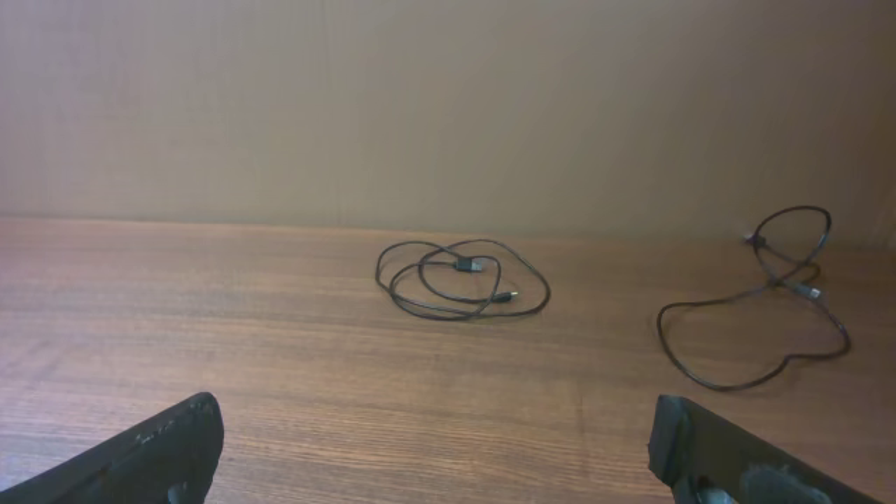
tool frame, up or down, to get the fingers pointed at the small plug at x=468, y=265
In the gripper's frame, pointing straight at the small plug at x=468, y=265 requires the gripper to move down.
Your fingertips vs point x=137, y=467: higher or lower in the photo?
The fingertips are higher in the photo.
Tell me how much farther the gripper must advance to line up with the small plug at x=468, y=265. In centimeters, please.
Around 41.6 cm forward.
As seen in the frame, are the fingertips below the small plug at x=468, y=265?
Yes.
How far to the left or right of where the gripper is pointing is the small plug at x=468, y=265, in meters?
0.026 m to the right to line up with the small plug at x=468, y=265.
